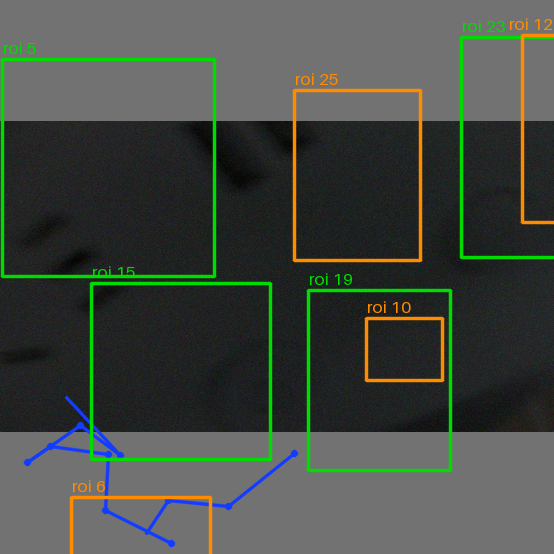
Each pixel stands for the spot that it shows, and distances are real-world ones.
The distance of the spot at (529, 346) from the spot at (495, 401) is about 11 millimeters.
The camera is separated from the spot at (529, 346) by 125 millimeters.
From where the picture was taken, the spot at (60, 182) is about 114 millimeters away.
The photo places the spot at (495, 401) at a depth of 128 millimeters.
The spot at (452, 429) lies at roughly 129 millimeters from the camera.
